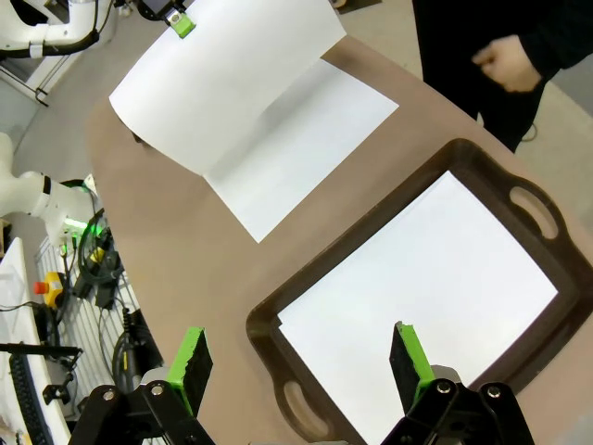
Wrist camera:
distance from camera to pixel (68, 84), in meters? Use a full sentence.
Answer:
Looking through the camera, pixel (68, 84) is about 2.817 m away.
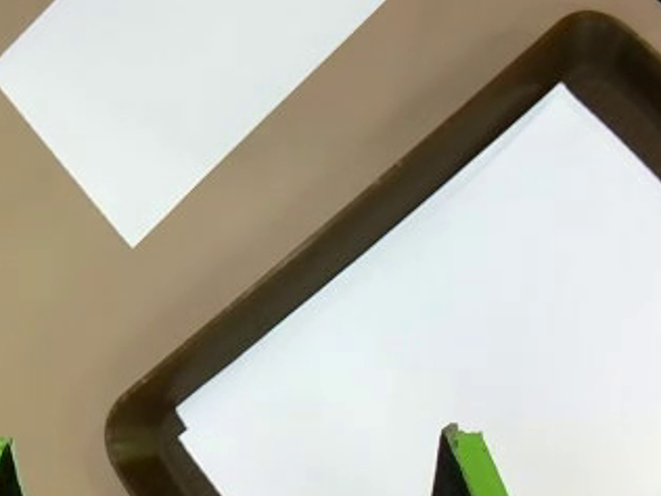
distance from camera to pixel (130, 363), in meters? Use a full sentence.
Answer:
Looking through the camera, pixel (130, 363) is about 0.450 m away.
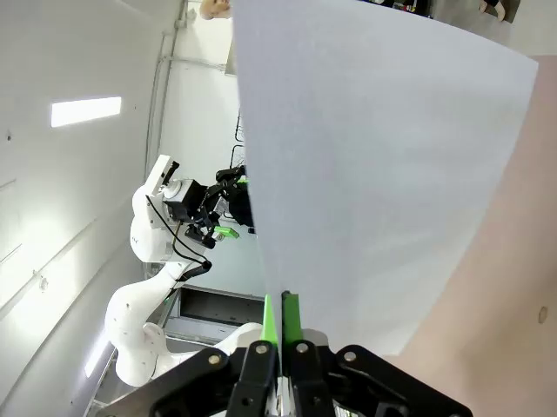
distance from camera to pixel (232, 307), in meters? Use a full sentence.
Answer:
Looking through the camera, pixel (232, 307) is about 5.115 m away.
